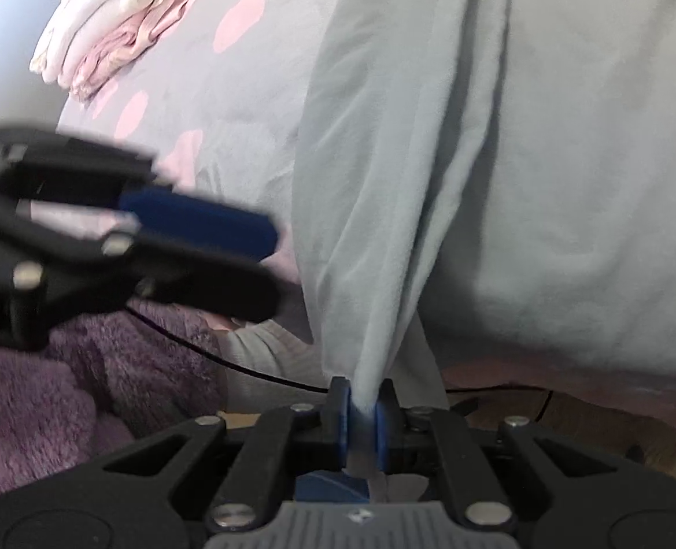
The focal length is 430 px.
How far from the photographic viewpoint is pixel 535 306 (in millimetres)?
160

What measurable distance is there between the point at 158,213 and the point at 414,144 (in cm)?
10.5

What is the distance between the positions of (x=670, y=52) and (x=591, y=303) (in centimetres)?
12.1

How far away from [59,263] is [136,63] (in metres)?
0.528

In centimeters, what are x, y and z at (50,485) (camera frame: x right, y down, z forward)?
(-5.2, 3.6, 5.7)

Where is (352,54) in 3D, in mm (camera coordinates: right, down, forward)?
(6, -112, 199)

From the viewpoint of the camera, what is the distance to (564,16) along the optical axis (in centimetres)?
16.1

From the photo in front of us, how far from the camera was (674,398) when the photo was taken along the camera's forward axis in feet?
0.512

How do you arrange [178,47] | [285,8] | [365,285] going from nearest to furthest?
[365,285] → [285,8] → [178,47]

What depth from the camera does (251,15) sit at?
33.0 centimetres

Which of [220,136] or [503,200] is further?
[220,136]

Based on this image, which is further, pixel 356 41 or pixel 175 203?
pixel 356 41

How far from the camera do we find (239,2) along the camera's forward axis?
35.7cm

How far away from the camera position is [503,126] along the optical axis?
17.2cm

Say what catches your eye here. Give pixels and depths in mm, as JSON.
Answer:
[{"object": "grey-green garment", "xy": [544, 129], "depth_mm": 161}]

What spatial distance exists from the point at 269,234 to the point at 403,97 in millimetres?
82

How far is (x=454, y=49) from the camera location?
17.2 cm

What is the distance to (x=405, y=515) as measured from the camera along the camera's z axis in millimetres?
56
